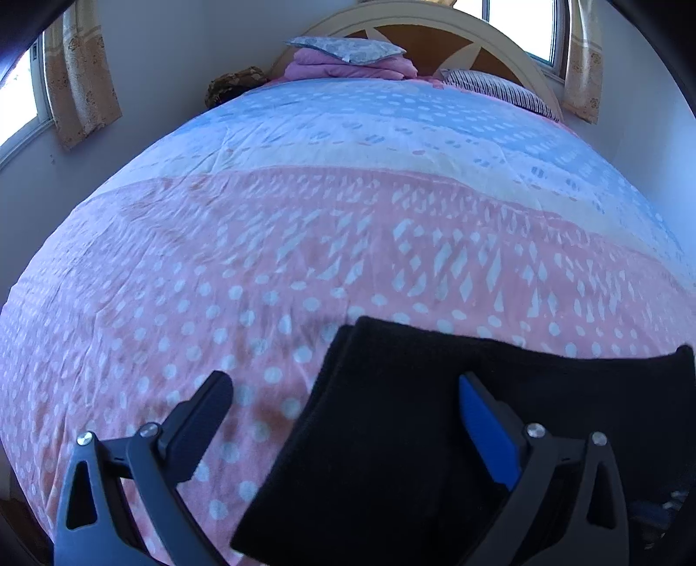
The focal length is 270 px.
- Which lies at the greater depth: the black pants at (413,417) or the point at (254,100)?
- The point at (254,100).
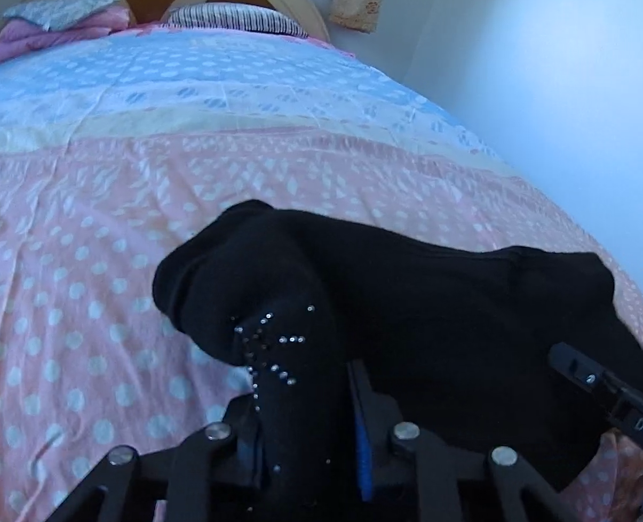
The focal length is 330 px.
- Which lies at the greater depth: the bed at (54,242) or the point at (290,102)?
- The point at (290,102).
